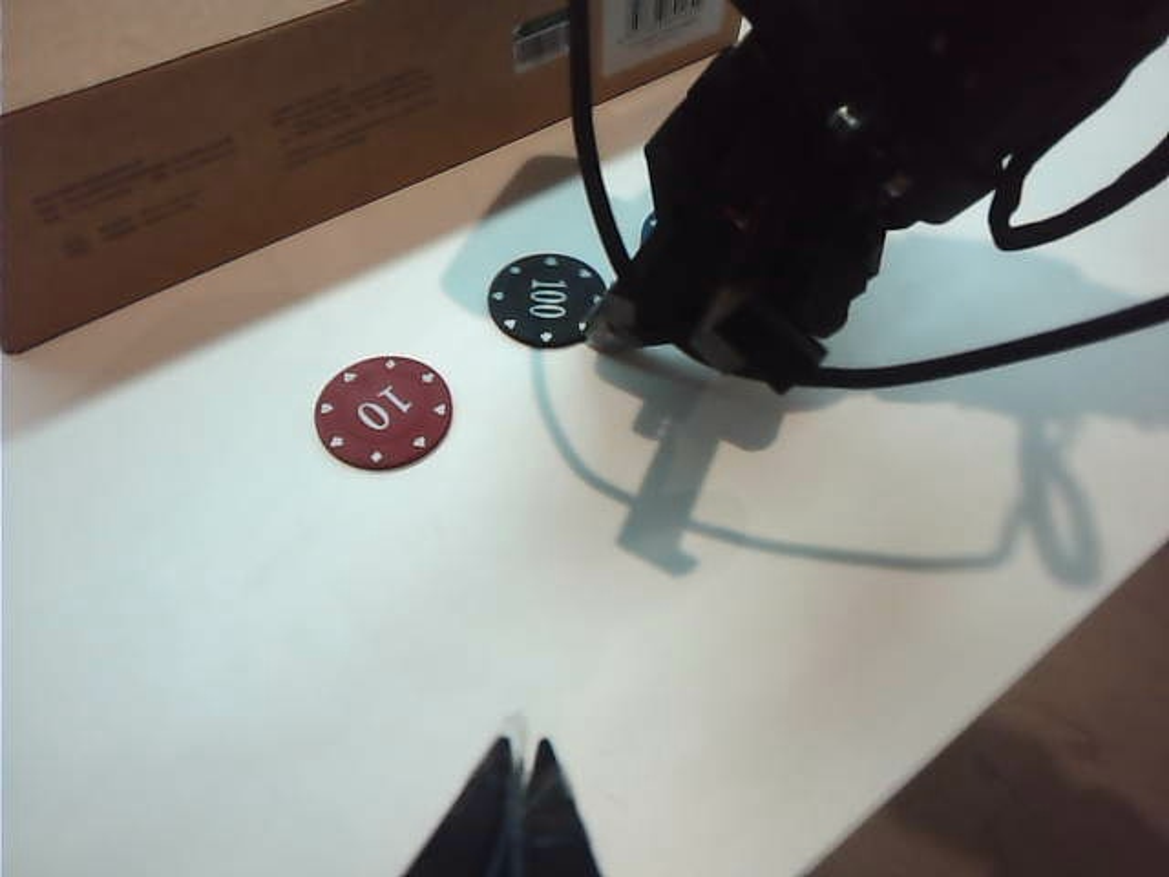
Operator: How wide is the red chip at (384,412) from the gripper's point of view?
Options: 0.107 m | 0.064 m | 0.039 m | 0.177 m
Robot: 0.039 m
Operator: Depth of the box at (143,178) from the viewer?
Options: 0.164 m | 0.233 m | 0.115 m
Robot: 0.233 m
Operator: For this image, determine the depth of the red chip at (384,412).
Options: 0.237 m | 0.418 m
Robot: 0.237 m
